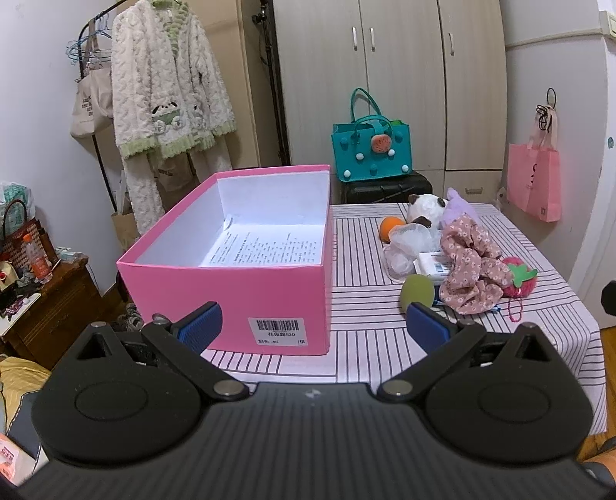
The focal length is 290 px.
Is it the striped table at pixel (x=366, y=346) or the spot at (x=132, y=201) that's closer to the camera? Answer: striped table at pixel (x=366, y=346)
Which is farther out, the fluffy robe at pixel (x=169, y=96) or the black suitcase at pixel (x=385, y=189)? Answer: black suitcase
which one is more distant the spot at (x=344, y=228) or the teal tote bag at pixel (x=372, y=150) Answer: teal tote bag at pixel (x=372, y=150)
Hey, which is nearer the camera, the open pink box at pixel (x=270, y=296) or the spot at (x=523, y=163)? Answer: open pink box at pixel (x=270, y=296)
